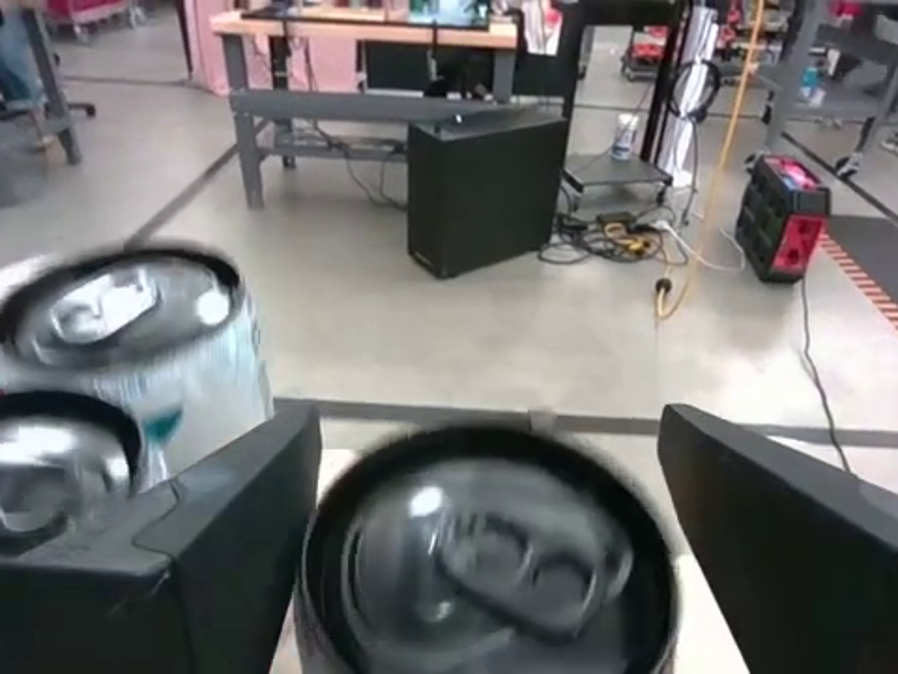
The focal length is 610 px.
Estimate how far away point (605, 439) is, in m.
1.735
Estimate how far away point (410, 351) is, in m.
2.059
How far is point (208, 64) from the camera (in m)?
4.059
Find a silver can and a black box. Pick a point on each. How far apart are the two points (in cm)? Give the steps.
Silver can: pixel (126, 328), depth ≈ 13.7 cm
Black box: pixel (487, 156), depth ≈ 220.8 cm
Offset across the image ≈ 66.5 cm
Depth offset = 220.8 - 13.7 = 207.1 cm
Straight-line distance = √(offset across the image² + depth offset²) = √(66.5² + 207.1²) = 217.5 cm
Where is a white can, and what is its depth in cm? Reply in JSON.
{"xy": [629, 120], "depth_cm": 327.7}
